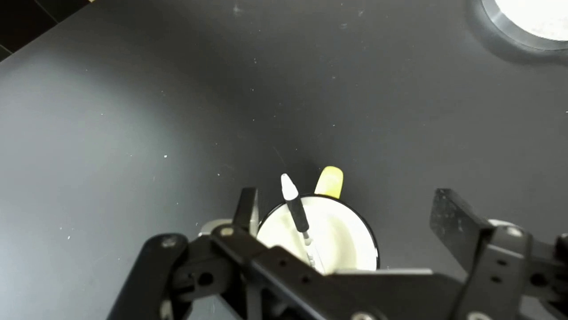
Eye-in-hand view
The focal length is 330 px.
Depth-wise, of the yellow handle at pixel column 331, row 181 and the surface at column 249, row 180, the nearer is the yellow handle at pixel column 331, row 181.
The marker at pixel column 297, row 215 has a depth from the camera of 24 centimetres.
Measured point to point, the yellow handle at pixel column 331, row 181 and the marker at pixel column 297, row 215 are 5 centimetres apart.
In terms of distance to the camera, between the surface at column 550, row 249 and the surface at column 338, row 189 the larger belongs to the surface at column 338, row 189.
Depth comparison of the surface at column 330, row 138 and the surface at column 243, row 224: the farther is the surface at column 330, row 138.
